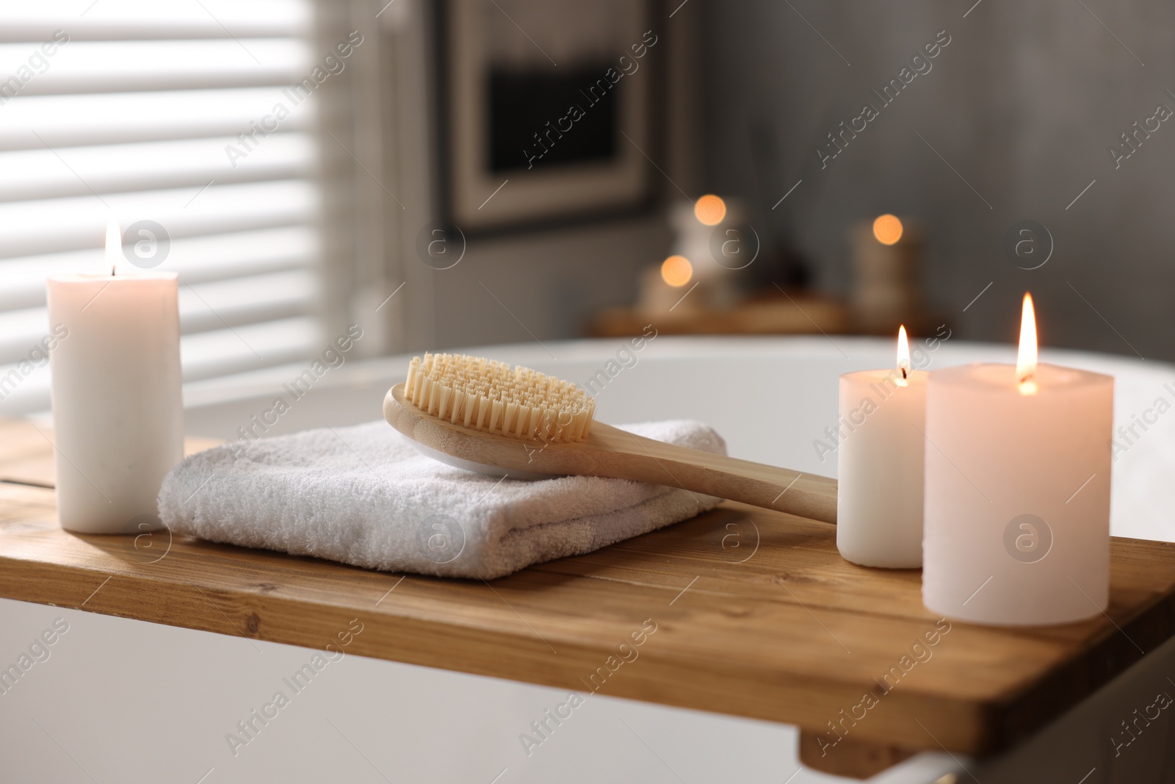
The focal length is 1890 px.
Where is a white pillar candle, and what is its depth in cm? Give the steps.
Pixel: (1019, 490)
Endpoints: (1014, 624), (1026, 295)
Size in pixels = sqrt((1026 - 1014)**2 + (624 - 295)**2) = 329 px
True size ~ 14.1 cm
Distance = focal length * true size / size in pixels = 1890 * 14.1 / 329 = 81.0 cm
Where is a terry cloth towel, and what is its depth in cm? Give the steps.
Pixel: (413, 505)
Endpoints: (158, 495), (714, 505)
Size in pixels = sqrt((714 - 158)**2 + (505 - 495)**2) = 556 px
True size ~ 27.0 cm
Distance = focal length * true size / size in pixels = 1890 * 27.0 / 556 = 91.8 cm
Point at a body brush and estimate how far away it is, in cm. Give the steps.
Pixel: (570, 435)
Endpoints: (391, 389), (834, 505)
Size in pixels = sqrt((834 - 391)**2 + (505 - 389)**2) = 458 px
True size ~ 22.6 cm
Distance = focal length * true size / size in pixels = 1890 * 22.6 / 458 = 93.3 cm
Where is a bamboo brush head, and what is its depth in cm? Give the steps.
Pixel: (499, 399)
Endpoints: (409, 378), (590, 419)
Size in pixels = sqrt((590 - 409)**2 + (419 - 378)**2) = 186 px
True size ~ 9.1 cm
Distance = focal length * true size / size in pixels = 1890 * 9.1 / 186 = 92.5 cm
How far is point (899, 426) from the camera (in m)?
0.88
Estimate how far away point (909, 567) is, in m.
0.89
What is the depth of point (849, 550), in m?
0.90
